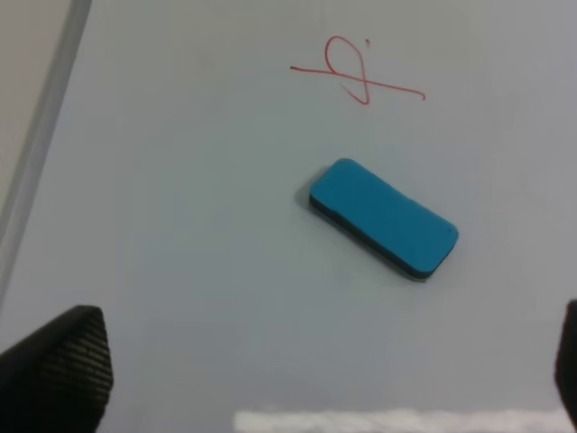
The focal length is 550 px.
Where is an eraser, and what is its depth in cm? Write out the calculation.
Location: (383, 217)
Edge pixels: (322, 174), (444, 258)
Size in the image = sqrt((444 - 322)^2 + (258 - 174)^2) = 148 px
True size ≈ 10.7 cm
Distance from the camera = focal length * true size / size in the image = 550 * 10.7 / 148 = 39.8 cm
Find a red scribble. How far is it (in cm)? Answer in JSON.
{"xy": [354, 78], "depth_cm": 47.4}
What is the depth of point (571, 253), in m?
0.415
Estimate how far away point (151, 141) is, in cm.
44.0
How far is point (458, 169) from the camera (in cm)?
44.1
